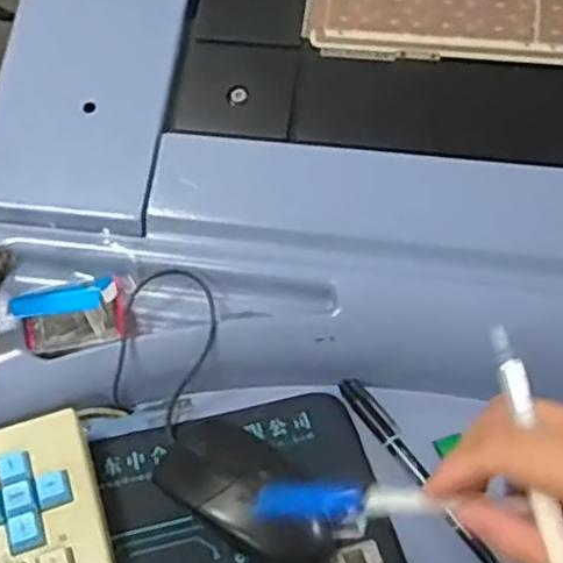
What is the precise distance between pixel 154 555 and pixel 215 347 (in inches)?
5.19

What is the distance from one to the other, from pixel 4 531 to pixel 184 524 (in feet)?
0.337

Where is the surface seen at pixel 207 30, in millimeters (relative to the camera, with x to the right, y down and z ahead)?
(-53, -179, 551)

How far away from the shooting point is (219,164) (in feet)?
1.690

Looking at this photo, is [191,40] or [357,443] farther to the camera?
[191,40]

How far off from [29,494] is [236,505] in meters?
0.116

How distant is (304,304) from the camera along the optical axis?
0.486 meters

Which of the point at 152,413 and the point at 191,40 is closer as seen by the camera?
the point at 152,413

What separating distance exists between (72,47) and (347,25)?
19.3cm

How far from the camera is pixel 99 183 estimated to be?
51.1 cm

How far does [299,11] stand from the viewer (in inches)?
21.72

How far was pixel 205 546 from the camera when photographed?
1.426ft

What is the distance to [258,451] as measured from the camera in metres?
0.449

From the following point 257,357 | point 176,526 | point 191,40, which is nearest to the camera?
point 176,526

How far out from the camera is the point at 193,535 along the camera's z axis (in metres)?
0.439

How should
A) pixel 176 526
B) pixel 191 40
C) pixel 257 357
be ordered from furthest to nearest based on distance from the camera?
pixel 191 40 → pixel 257 357 → pixel 176 526

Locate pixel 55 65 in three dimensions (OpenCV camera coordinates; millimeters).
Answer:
(-160, -152, 535)

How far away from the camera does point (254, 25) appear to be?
0.551m

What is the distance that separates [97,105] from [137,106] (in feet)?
0.095

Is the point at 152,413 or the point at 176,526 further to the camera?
the point at 152,413

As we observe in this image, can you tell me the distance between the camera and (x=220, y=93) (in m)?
0.533

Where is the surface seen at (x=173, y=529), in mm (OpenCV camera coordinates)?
(-63, 147, 442)
